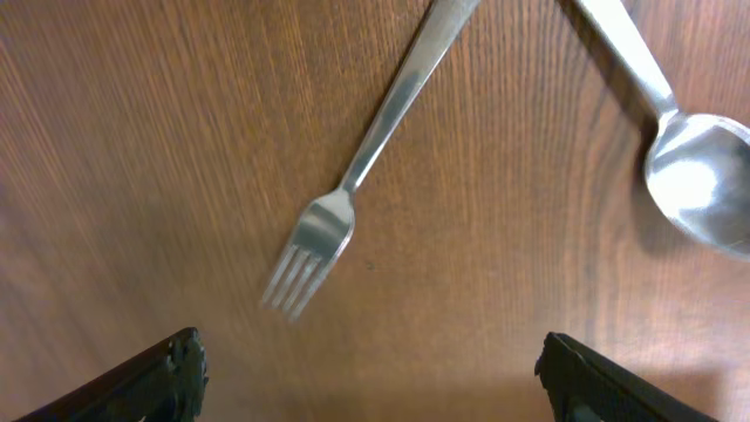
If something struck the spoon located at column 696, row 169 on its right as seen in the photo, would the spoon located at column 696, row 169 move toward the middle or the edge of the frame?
the middle
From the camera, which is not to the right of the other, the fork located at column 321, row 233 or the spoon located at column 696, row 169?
the fork
